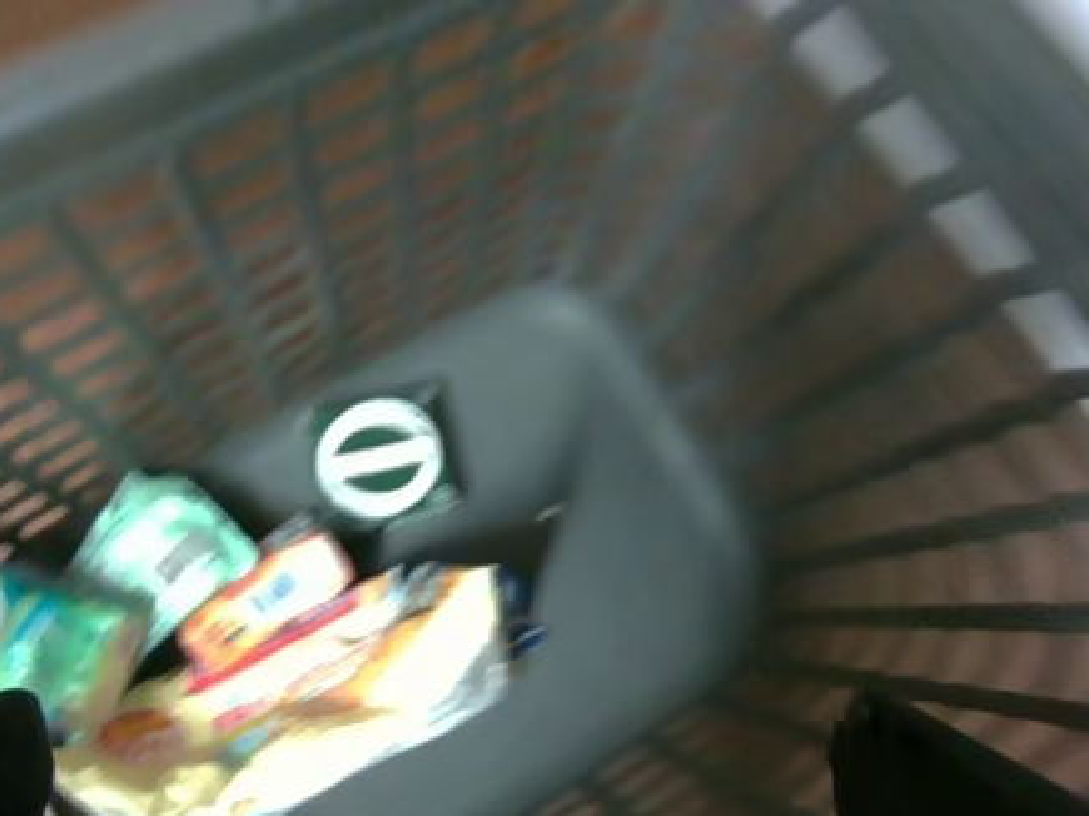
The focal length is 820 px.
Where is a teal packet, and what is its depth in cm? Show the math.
Location: (163, 549)
Opposite edges: (111, 501), (207, 600)
Size in pixels = sqrt((207 - 111)^2 + (600 - 501)^2) = 138 px
Physical size: about 6.5 cm
Distance = focal length * physical size / size in pixels = 820 * 6.5 / 138 = 38.6 cm
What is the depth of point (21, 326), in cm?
24.0
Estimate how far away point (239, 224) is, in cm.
24.6
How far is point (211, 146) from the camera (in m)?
0.212
